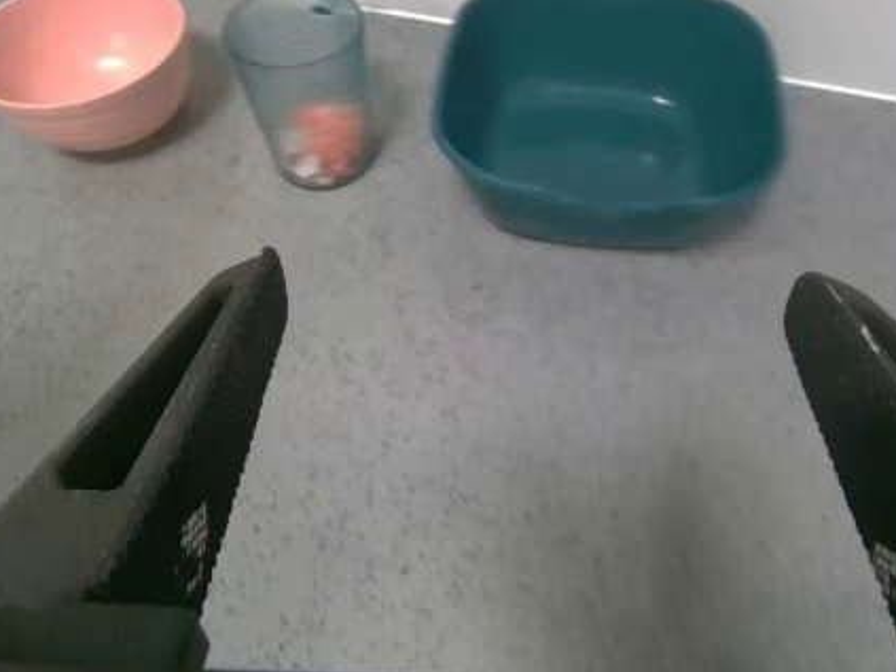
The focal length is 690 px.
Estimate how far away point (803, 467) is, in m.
0.373
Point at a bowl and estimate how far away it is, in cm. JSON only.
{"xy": [75, 60], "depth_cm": 51.1}
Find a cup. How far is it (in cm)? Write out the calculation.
Location: (299, 85)
Edges: (246, 95), (368, 79)
Apparent size = sqrt((368 - 246)^2 + (95 - 79)^2) = 123 px
Actual size: about 7.4 cm
Distance = focal length * actual size / apparent size = 690 * 7.4 / 123 = 41.5 cm
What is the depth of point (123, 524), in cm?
7.1
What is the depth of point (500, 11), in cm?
48.7
